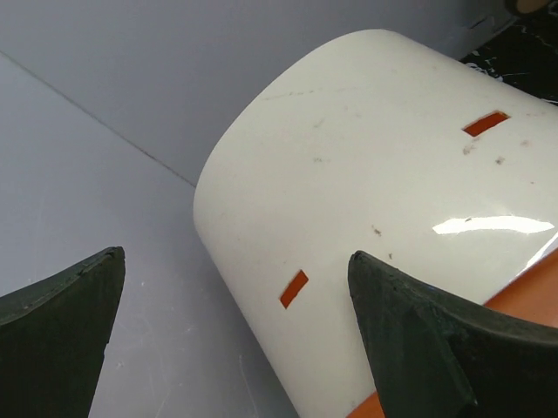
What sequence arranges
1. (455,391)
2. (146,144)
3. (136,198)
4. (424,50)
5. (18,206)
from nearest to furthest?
(455,391) → (18,206) → (424,50) → (136,198) → (146,144)

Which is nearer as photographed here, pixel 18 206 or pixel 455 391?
pixel 455 391

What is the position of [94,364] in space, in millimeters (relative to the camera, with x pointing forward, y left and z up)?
(115, 59, -50)

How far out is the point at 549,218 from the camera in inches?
5.66

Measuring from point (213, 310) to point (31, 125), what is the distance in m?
0.203

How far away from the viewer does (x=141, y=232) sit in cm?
29.5

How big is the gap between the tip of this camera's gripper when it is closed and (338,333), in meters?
0.058

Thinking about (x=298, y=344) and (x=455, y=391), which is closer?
(x=455, y=391)

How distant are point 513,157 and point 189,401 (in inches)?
8.77

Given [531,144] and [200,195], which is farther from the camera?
[200,195]

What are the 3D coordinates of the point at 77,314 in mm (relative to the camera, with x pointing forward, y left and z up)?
(102, 58, -31)

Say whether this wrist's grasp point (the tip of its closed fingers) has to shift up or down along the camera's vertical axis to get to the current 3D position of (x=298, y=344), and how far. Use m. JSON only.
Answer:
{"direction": "down", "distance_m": 0.045}

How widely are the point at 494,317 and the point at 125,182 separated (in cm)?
29.3

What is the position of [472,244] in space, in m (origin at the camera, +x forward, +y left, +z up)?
(0.149, -0.072, -0.013)

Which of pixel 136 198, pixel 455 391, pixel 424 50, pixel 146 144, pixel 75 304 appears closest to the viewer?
pixel 455 391

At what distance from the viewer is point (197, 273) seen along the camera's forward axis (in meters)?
0.337

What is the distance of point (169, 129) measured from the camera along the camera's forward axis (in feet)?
1.228

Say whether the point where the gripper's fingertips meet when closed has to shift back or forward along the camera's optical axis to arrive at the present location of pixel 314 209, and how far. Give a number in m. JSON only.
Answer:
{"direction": "forward", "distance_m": 0.036}

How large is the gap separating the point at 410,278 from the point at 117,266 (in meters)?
0.103

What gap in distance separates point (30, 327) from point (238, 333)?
0.278 m

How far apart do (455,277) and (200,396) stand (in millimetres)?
186

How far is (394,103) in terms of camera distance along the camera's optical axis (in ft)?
0.631

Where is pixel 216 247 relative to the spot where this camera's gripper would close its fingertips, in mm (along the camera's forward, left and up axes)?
(83, 21, -5)

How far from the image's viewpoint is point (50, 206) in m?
0.220

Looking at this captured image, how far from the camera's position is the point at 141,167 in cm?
35.8

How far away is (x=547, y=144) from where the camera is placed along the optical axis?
0.163 meters

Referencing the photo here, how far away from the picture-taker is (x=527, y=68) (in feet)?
1.398
